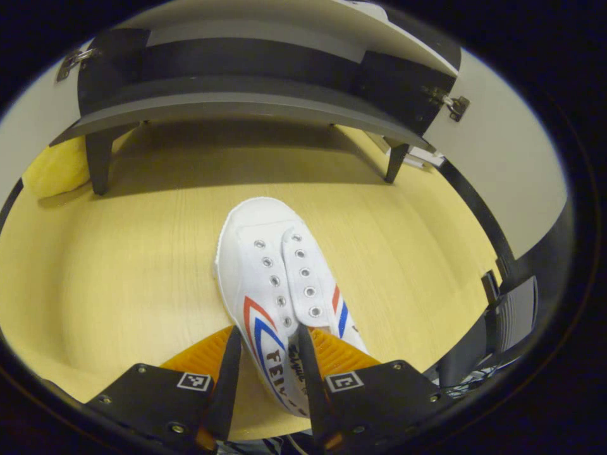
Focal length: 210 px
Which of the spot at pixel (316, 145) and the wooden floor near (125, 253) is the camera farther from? The spot at pixel (316, 145)
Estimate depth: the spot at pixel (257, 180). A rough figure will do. 0.25 meters
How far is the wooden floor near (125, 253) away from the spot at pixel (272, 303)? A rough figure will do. 0.16 meters
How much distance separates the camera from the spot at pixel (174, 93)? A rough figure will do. 0.14 meters
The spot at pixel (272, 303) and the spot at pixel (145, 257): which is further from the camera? The spot at pixel (145, 257)
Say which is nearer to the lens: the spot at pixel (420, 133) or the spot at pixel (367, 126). The spot at pixel (367, 126)
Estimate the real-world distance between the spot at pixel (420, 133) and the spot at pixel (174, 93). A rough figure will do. 0.36 meters
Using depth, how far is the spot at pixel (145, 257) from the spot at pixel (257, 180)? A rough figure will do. 0.17 meters
